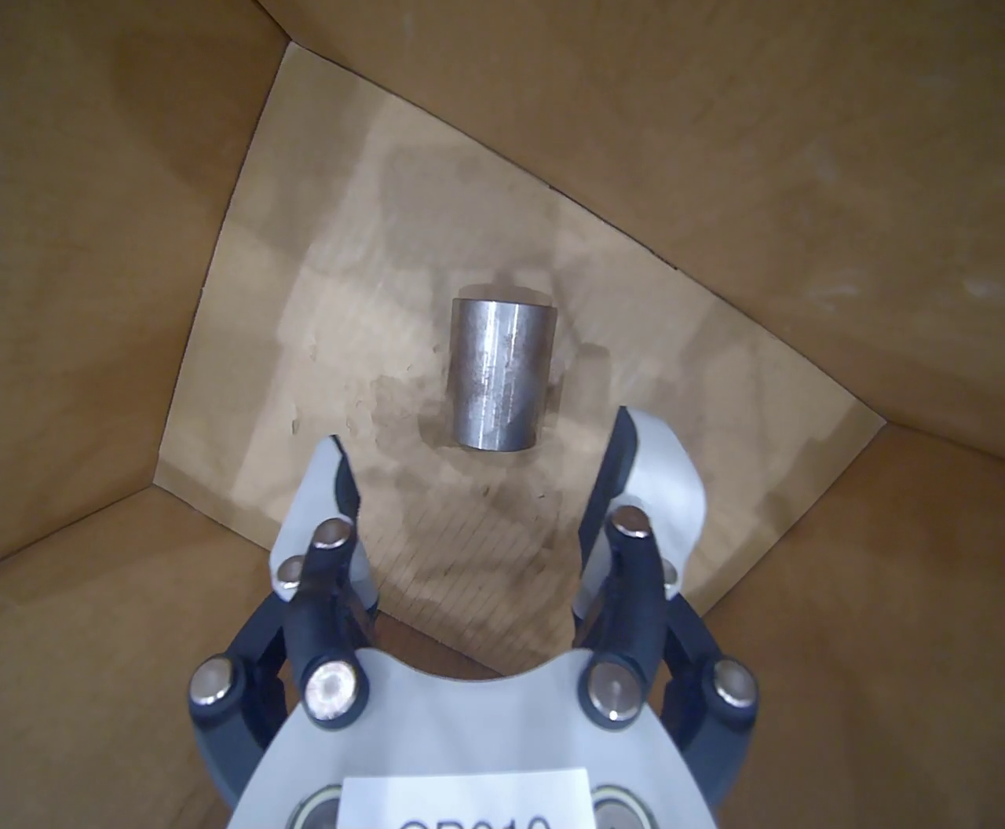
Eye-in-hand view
The length of the smooth dull metal cylinder at column 502, row 364 is about 67mm.
The real width of the smooth dull metal cylinder at column 502, row 364 is roughly 38mm.
